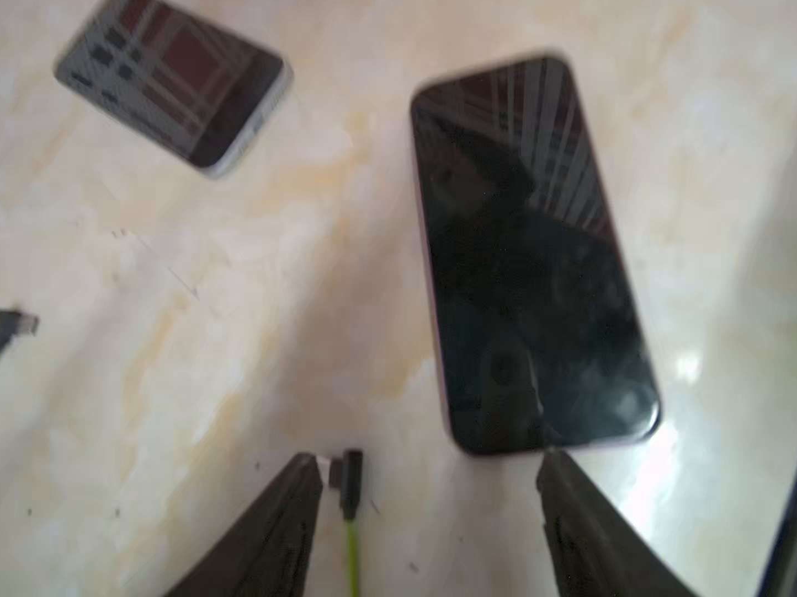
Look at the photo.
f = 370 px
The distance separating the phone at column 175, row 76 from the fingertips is 9 inches.
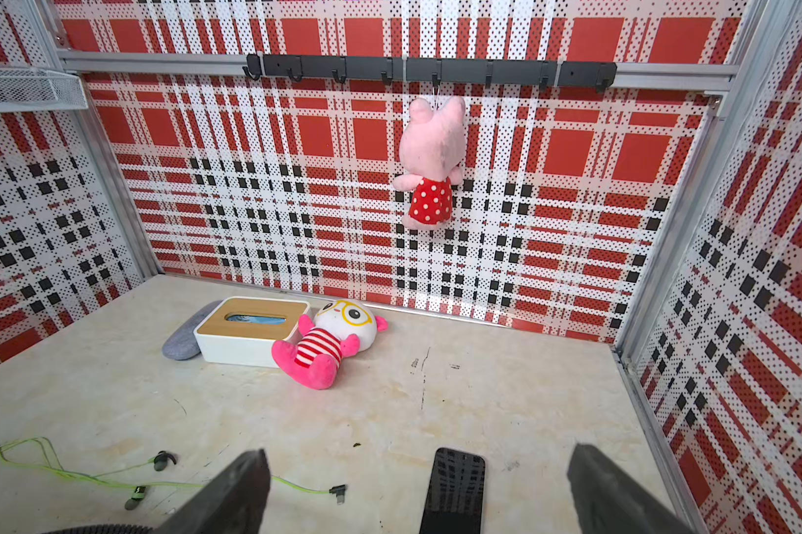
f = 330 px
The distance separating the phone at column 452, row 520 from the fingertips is 15 inches.
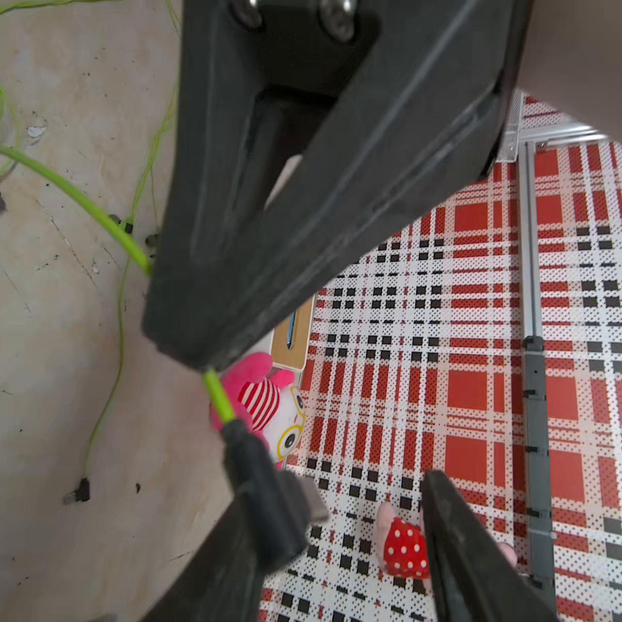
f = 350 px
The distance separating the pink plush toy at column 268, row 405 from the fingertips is 17 inches.
